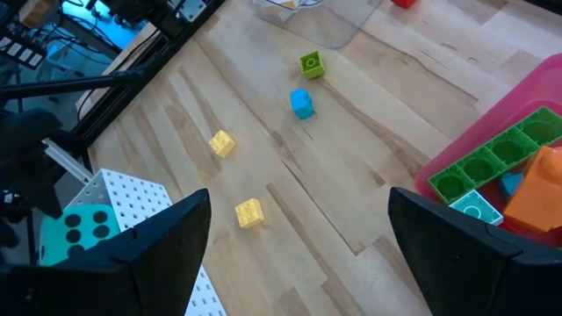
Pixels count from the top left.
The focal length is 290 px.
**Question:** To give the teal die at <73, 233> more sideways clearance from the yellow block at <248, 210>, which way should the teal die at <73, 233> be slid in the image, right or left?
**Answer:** Left.

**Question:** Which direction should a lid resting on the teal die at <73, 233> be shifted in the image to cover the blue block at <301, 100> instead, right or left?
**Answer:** Right.

